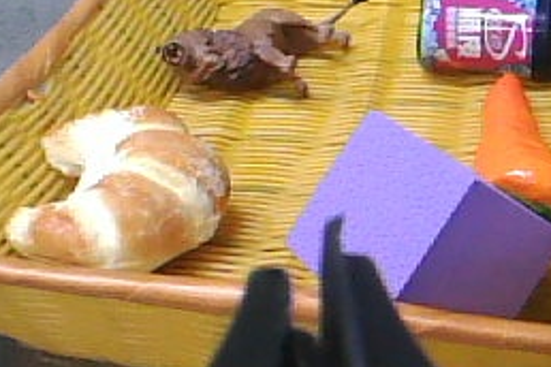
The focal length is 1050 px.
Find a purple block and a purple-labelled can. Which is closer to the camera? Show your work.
Purple block: pixel (430, 216), depth: about 34.2 cm
Purple-labelled can: pixel (494, 26), depth: about 55.2 cm
Compare the depths: 34.2 < 55.2
Closer: purple block
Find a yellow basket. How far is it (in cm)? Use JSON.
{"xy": [178, 325], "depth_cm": 34.2}
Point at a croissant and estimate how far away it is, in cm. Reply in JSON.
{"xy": [127, 188], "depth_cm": 40.7}
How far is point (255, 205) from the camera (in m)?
0.479
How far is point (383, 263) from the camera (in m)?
0.346
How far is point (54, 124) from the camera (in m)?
0.488
